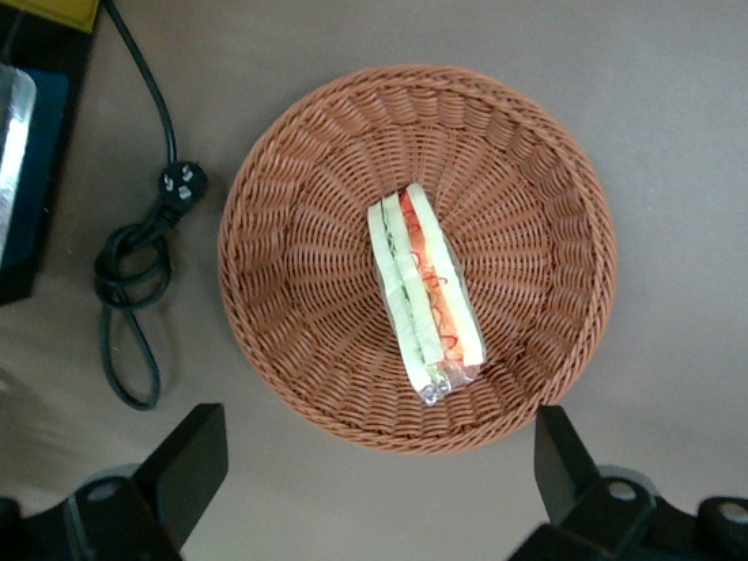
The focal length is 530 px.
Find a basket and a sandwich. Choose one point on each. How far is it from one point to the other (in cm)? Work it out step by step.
Basket: at (291, 156), depth ≈ 39.5 cm
Sandwich: at (423, 292), depth ≈ 34.8 cm
Offset in the image plane ≈ 13.9 cm
Depth offset = 39.5 - 34.8 = 4.7 cm
Distance = √(offset in the image plane² + depth offset²) = √(13.9² + 4.7²) = 14.7 cm
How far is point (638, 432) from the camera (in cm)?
45.8
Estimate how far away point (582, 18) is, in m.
0.404
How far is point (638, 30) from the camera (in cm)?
40.3
